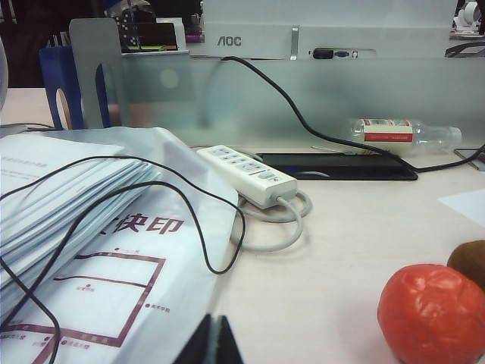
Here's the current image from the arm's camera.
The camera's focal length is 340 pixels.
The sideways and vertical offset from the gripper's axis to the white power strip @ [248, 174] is 0.5 centimeters to the right and 14.1 centimeters down.
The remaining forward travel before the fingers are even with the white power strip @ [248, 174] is 35.7 centimeters.
